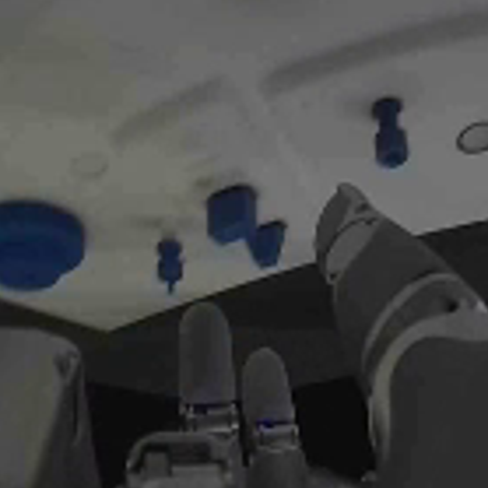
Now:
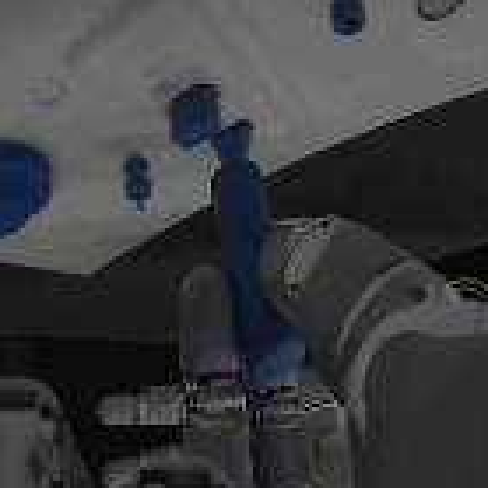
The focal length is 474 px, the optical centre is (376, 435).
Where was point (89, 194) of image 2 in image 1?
[120, 262]
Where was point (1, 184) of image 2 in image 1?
[35, 241]
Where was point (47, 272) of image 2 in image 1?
[70, 322]
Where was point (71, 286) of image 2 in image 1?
[92, 338]
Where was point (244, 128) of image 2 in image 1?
[278, 227]
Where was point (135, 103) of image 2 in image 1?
[174, 192]
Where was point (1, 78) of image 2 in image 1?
[46, 148]
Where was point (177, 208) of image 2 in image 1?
[204, 287]
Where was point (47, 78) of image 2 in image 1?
[91, 156]
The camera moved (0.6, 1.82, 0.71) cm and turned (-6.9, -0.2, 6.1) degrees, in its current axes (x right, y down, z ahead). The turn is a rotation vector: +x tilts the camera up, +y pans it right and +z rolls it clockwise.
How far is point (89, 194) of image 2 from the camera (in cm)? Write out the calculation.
In image 1: (120, 262)
Lens distortion: too large to triangulate
Estimated depth ~ 23.7 cm
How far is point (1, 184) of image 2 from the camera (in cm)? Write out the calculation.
In image 1: (35, 241)
Lens distortion: too large to triangulate
Estimated depth ~ 17.2 cm
